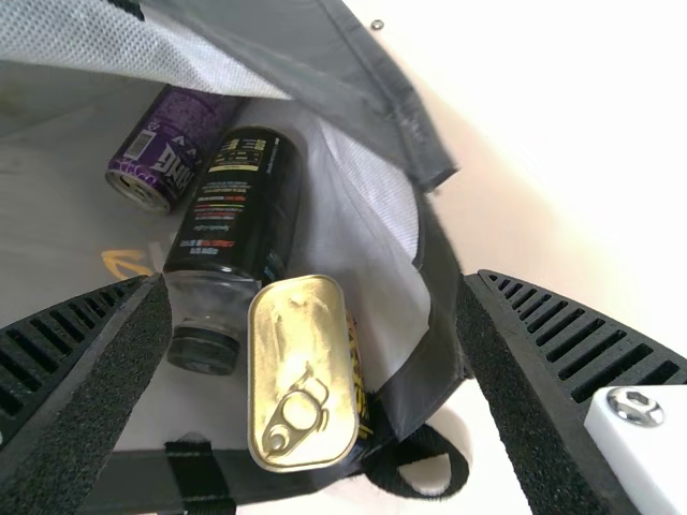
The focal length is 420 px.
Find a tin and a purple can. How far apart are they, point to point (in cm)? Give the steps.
Tin: pixel (306, 370), depth ≈ 21.8 cm
Purple can: pixel (162, 161), depth ≈ 30.5 cm
Gap in the image plane ≈ 17.0 cm
Depth gap = 30.5 − 21.8 = 8.7 cm
Straight-line distance = √(gap in the image plane² + depth gap²) = √(17.0² + 8.7²) = 19.1 cm
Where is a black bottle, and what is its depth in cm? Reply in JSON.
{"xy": [231, 215], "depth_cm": 25.5}
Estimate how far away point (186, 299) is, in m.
0.244
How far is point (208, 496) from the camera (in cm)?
17.6
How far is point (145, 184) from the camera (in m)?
0.299
